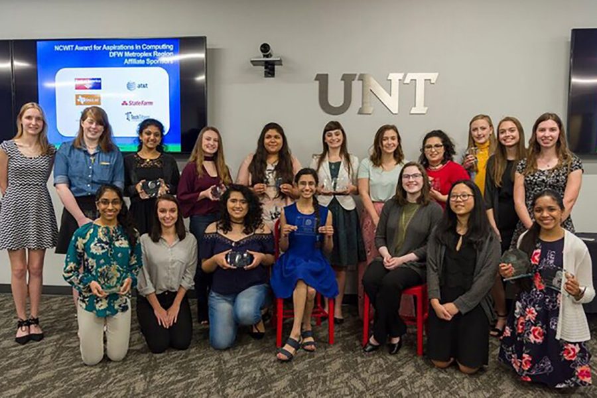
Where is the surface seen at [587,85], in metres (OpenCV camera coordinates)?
(2.29, -0.89, 3.70)

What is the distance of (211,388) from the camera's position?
99.6 inches

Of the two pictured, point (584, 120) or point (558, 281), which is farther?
point (584, 120)

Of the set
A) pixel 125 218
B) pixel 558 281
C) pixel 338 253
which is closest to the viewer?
pixel 558 281

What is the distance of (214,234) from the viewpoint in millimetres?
3100

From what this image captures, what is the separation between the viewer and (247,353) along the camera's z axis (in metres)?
2.96

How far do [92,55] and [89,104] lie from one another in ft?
1.35

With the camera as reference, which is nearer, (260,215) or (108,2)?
(260,215)

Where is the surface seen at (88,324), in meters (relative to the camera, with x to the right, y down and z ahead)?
(-1.26, 0.75, 2.80)

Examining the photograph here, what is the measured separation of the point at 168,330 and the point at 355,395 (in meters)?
1.28

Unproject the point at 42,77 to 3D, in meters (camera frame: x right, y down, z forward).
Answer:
(-2.18, -1.04, 3.99)

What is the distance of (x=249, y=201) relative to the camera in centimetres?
310

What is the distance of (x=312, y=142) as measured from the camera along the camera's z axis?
4.05 metres

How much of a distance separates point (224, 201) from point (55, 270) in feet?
7.40

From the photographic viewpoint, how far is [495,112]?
3.90 m

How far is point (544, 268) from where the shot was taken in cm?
256

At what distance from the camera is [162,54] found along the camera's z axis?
391 centimetres

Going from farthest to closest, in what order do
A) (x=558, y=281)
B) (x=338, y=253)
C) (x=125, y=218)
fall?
1. (x=338, y=253)
2. (x=125, y=218)
3. (x=558, y=281)

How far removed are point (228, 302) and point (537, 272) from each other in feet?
6.13

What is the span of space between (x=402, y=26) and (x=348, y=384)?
2869 mm

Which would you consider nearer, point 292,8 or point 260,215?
point 260,215

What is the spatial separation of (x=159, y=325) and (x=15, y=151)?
152cm

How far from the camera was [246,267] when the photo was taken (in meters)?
3.03
